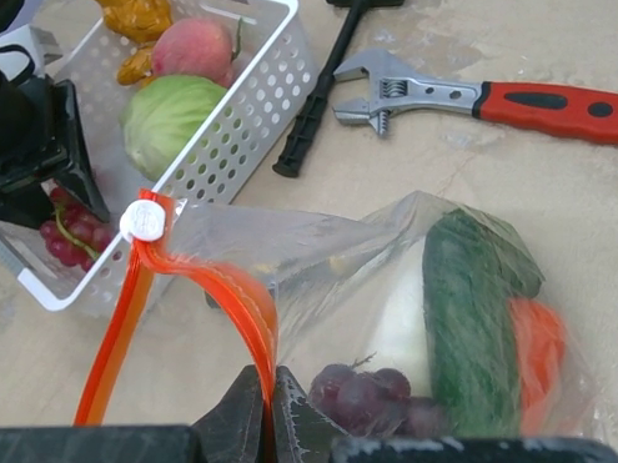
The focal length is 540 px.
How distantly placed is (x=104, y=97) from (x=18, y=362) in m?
0.267

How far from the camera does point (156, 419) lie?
0.394 m

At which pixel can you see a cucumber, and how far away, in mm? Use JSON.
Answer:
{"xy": [468, 307], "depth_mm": 258}

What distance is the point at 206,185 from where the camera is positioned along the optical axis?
418 millimetres

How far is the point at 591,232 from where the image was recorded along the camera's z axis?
344 mm

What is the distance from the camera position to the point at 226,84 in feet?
1.587

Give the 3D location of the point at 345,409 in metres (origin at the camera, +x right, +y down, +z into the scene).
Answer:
(0.015, 0.074, 0.224)

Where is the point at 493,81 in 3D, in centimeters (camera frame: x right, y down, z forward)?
(13.2, -10.8, 40.0)

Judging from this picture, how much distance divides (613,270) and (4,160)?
1.381 feet

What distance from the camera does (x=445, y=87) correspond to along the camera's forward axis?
418 millimetres

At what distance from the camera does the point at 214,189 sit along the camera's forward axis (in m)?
0.427

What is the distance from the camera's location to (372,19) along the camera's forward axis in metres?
0.493

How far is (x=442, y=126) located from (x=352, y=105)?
73 mm

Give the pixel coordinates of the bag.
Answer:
[336,258]

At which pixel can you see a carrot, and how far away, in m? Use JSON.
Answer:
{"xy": [536, 346], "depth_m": 0.261}

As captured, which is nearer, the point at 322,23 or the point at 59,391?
the point at 59,391

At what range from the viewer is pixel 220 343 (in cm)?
40.1

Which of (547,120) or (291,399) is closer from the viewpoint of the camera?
(291,399)

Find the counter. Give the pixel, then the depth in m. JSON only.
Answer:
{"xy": [611, 46], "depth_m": 0.396}

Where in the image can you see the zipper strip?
(236,295)

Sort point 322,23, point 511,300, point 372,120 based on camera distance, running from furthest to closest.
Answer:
point 322,23, point 372,120, point 511,300

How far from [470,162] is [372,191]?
0.235ft

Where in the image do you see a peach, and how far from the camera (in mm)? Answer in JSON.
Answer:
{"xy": [189, 48], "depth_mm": 460}
